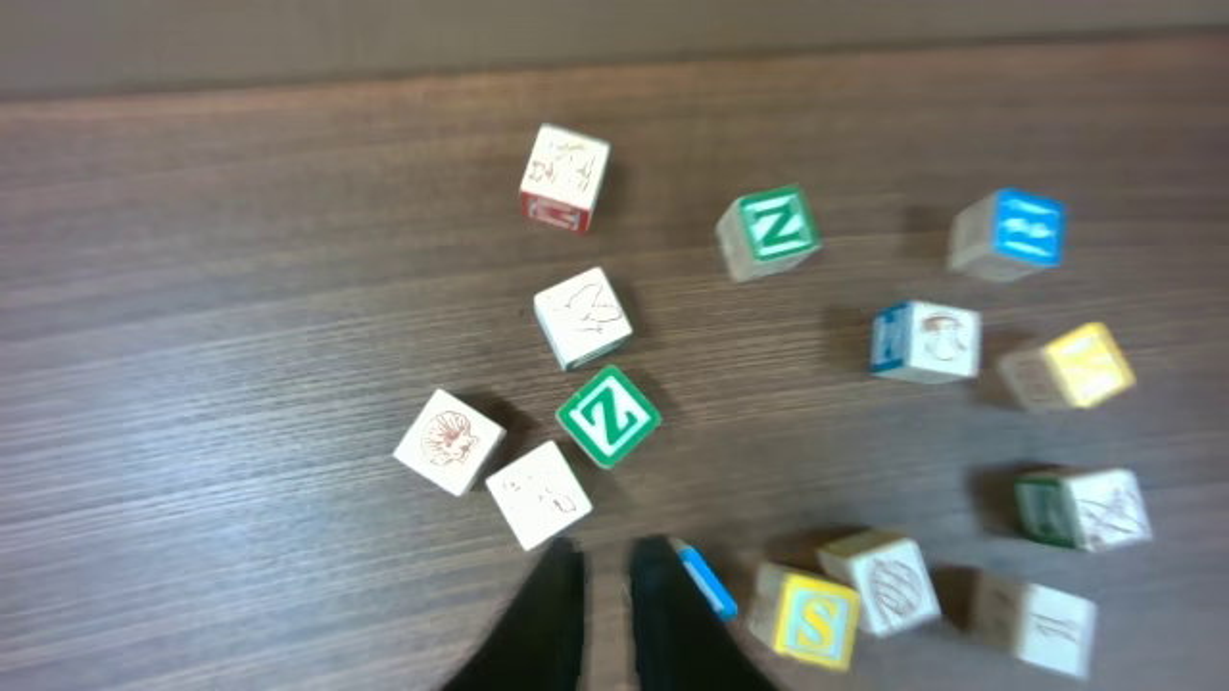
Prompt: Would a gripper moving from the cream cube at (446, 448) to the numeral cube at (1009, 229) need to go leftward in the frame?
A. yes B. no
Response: B.

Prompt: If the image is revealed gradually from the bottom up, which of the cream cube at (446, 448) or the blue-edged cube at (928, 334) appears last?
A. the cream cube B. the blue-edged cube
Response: B.

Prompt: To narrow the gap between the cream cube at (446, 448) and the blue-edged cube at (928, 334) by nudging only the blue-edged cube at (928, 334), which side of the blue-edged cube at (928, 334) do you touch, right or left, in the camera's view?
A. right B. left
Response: A.

